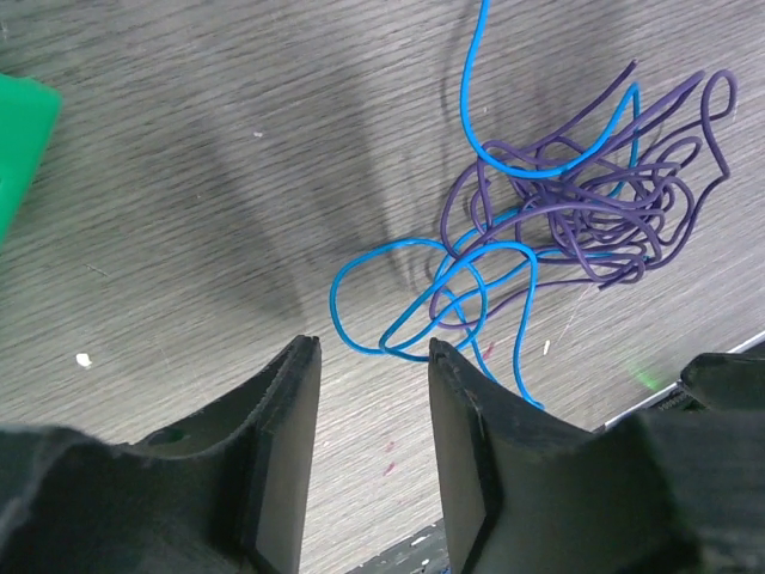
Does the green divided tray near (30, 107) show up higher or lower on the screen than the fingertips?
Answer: Higher
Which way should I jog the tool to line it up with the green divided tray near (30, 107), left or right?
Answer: Left
